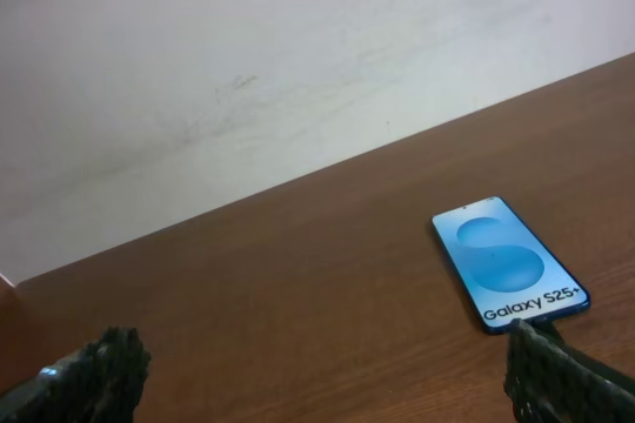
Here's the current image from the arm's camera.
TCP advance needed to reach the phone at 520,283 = 171 millimeters
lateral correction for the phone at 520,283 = right
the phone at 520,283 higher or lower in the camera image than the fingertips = higher
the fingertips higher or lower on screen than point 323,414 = higher
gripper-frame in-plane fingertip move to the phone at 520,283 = right by 150 millimeters, down by 108 millimeters
